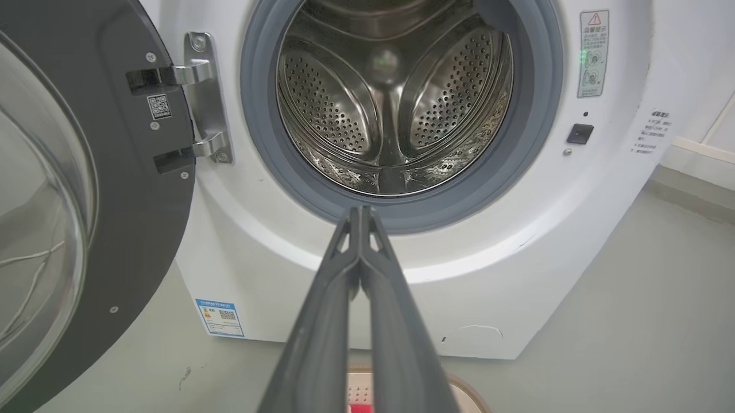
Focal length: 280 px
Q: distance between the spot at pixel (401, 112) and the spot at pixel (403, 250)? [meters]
Around 0.41 meters.
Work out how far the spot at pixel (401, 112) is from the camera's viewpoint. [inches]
Somewhere near 28 inches.
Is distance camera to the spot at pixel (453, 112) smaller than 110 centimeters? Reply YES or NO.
YES
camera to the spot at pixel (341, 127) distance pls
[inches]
29 inches, roughly.
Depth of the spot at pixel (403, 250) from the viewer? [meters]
Around 0.42 meters.
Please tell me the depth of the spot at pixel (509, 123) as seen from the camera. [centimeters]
I'd estimate 35 centimeters.
